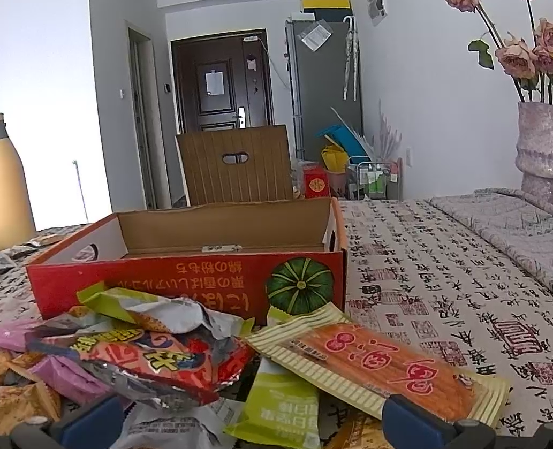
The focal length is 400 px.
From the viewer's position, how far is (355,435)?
0.191m

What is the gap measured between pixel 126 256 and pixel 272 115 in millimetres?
4506

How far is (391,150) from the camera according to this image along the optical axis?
2375mm

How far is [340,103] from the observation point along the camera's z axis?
10.313ft

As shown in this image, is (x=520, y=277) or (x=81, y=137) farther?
(x=81, y=137)

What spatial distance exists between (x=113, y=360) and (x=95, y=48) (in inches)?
122.83

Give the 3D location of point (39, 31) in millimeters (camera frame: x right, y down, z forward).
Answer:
(-1779, -1627, 2472)

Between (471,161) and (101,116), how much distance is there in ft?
8.419

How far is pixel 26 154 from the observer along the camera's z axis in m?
2.714

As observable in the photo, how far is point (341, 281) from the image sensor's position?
0.331 meters

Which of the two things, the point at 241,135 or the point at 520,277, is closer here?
the point at 520,277

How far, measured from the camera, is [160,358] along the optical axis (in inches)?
7.23

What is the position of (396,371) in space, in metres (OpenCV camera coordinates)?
(0.076, 0.089, 0.229)

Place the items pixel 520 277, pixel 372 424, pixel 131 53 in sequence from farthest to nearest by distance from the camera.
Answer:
pixel 131 53
pixel 520 277
pixel 372 424

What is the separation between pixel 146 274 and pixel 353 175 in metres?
2.082

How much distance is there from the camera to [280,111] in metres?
4.831

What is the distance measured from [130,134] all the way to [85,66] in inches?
35.38

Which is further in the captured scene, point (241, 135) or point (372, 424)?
point (241, 135)

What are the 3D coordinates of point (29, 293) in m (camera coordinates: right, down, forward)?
(-0.339, 0.080, 0.467)

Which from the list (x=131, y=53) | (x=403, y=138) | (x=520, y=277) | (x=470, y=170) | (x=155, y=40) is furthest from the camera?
(x=155, y=40)

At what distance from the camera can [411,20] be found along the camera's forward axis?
1.698 m

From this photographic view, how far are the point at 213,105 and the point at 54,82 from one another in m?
2.426

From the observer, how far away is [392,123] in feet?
7.575
